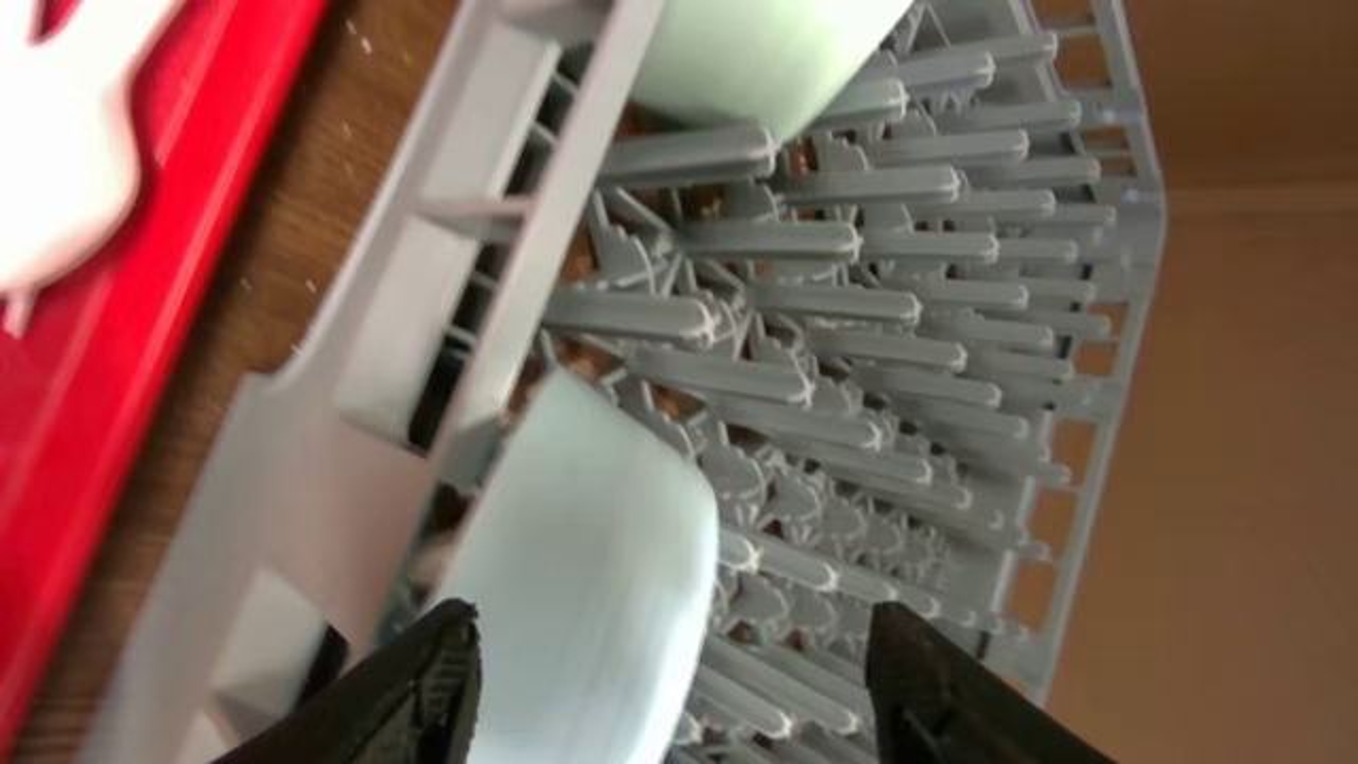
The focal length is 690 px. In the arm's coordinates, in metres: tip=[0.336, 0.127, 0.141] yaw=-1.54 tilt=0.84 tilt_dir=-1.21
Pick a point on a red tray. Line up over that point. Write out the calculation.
Red tray: pixel (88, 368)
Spot straight below the gripper: (540, 564)
Gap right in the picture ≈ -0.044 m
Gap up in the picture ≈ 0.025 m
Picture right, in the arm's axes = (cos(yaw), sin(yaw)) = (cos(-1.54), sin(-1.54)) = (0.031, -1.000)
Picture up, in the arm's axes = (-sin(yaw), cos(yaw)) = (1.000, 0.031)
Move = gap right × picture right + gap up × picture up = -0.044 × (0.031, -1.000) + 0.025 × (1.000, 0.031) = (0.024, 0.045) m
Target = tip + move = (0.336, 0.127) + (0.024, 0.045) = (0.360, 0.172) m
Distance to move = √(0.024² + 0.045²) = 0.051 m
Lined up before moving (within 0.02 m)? 0.051 ≥ 0.02, so no
